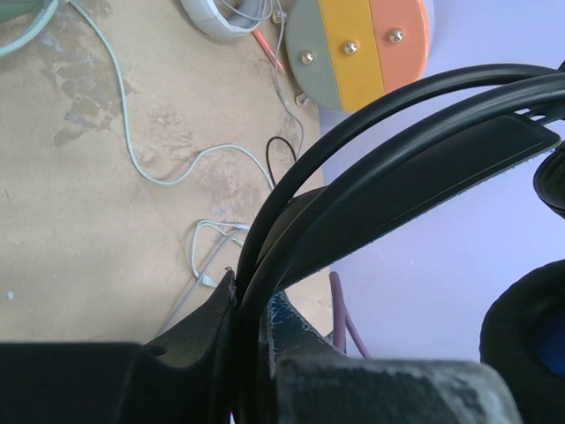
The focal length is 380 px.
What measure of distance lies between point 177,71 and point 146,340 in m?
0.336

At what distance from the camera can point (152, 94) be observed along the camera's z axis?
0.454 m

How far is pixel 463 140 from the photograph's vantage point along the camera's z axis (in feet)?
0.312

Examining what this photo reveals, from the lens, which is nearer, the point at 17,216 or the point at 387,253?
the point at 17,216

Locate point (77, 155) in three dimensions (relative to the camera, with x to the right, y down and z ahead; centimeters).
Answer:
(-20.4, -5.7, 37.2)

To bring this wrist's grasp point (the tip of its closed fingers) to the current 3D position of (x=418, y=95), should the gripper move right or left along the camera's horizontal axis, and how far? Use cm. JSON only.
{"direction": "right", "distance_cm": 4.7}

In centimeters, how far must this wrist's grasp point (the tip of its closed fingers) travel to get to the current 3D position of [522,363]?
12.6

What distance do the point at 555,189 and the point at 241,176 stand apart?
0.486m

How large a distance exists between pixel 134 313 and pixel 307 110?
541 mm

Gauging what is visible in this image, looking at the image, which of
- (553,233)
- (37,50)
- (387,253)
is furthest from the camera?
(387,253)

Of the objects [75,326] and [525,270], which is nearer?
[75,326]

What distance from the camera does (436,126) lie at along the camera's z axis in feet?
0.288

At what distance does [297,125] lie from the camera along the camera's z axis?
753mm

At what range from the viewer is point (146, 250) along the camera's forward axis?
0.437 m

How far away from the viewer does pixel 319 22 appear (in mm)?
639

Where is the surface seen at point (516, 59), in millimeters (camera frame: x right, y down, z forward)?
(422, -274, 685)

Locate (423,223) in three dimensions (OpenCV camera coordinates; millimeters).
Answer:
(288, 23, 779)

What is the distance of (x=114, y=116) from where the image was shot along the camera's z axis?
0.409 metres

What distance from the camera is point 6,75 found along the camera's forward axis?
0.322 meters

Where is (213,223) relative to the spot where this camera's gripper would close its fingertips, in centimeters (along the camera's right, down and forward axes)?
(-8.8, -1.1, 38.5)

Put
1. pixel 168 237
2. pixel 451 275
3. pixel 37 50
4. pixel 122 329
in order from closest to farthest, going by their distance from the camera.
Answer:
pixel 37 50 < pixel 122 329 < pixel 168 237 < pixel 451 275

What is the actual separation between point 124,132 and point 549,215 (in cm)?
70.0

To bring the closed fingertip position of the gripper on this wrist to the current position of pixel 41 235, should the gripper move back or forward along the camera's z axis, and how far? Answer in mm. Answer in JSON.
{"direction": "forward", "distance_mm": 192}

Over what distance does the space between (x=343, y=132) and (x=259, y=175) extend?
53.2 centimetres

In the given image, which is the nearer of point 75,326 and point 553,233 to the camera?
point 75,326

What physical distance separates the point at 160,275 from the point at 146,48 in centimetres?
27.2

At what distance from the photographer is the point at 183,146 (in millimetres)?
494
